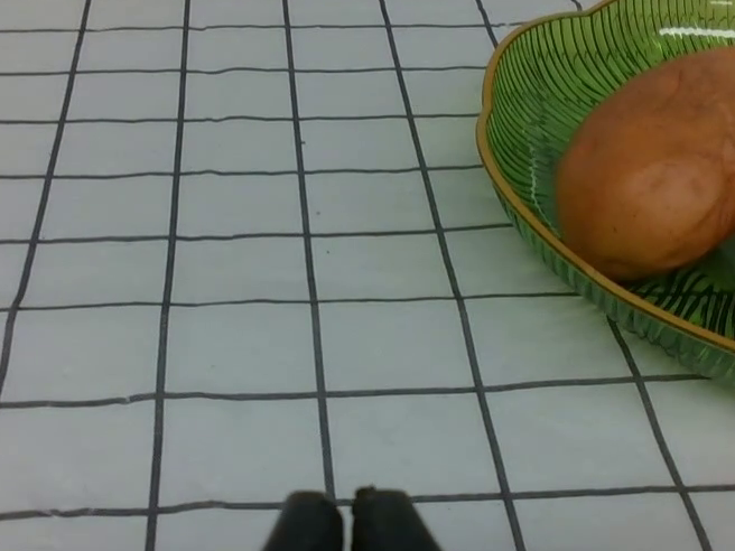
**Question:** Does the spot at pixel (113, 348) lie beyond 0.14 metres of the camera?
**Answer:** yes

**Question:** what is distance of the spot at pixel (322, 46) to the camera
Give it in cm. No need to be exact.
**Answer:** It's roughly 47 centimetres from the lens.

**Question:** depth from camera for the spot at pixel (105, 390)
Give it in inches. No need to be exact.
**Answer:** Looks like 12 inches.

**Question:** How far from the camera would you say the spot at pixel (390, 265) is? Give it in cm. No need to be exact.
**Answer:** That's 35 centimetres.

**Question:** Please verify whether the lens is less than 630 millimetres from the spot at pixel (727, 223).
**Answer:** yes

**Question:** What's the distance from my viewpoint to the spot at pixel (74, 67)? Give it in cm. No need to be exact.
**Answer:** It's 44 centimetres away.

